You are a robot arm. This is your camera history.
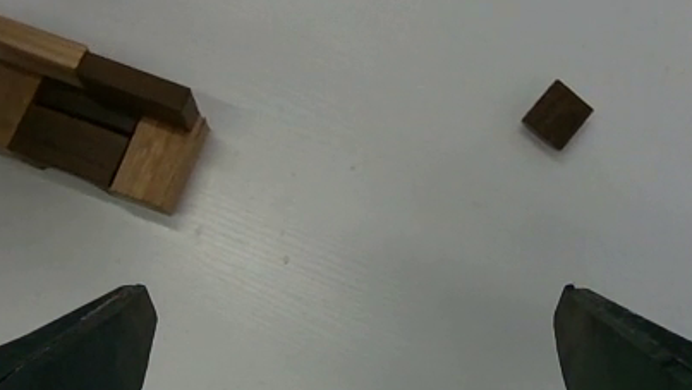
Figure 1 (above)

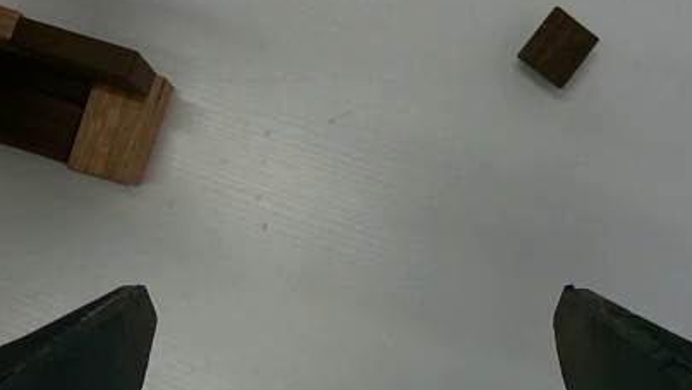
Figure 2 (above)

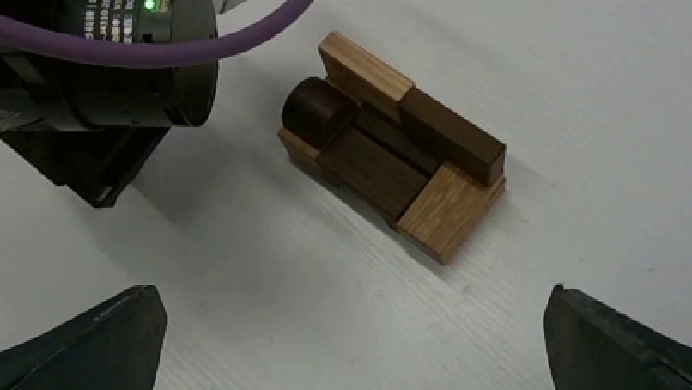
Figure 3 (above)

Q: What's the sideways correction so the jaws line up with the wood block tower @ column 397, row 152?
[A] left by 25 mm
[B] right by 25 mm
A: B
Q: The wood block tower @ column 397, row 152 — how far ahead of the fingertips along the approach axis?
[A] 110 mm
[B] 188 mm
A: B
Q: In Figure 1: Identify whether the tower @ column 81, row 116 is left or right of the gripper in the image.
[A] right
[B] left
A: B
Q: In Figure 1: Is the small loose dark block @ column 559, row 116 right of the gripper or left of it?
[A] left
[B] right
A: B
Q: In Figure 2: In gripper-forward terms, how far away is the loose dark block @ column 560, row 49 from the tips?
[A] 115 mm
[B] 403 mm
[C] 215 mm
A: C
